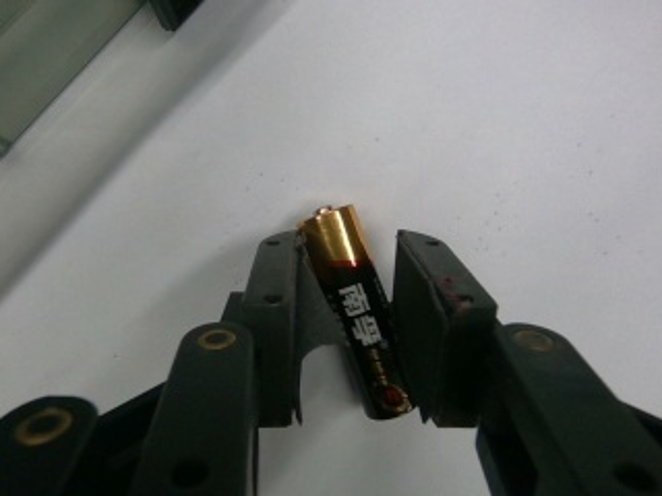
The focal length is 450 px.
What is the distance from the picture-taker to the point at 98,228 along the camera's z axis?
0.10 m

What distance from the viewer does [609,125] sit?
127 millimetres

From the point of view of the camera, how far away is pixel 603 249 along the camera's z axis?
0.12 meters

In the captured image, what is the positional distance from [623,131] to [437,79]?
5.5cm

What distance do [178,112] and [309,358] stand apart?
6.7cm

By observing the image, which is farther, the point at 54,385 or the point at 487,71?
the point at 487,71

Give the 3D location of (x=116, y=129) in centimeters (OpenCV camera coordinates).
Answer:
(-5.0, -2.8, 10.1)

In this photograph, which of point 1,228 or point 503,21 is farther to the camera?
point 503,21

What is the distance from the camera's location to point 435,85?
0.12m

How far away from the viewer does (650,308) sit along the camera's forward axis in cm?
12.8

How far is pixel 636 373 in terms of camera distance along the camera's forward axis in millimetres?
126

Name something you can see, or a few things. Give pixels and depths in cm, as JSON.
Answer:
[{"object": "battery", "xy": [360, 311], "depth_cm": 9.2}]

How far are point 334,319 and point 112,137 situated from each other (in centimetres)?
6.6

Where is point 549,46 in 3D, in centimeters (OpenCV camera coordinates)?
(5.9, -5.5, 12.4)

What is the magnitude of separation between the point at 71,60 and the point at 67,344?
0.204 ft

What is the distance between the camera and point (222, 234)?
0.344 ft

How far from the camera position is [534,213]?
0.398ft
